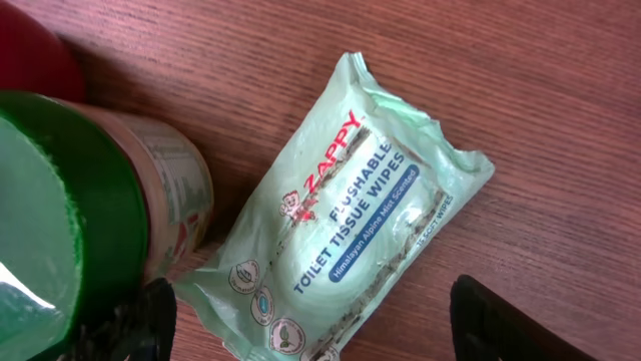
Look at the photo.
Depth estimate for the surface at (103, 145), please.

7.6 cm

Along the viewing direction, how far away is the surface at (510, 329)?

6.7 cm

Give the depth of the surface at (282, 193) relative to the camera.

12.7 cm

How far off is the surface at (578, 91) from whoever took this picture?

14.1 cm

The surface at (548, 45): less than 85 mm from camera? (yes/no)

no

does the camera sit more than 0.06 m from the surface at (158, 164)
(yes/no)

yes

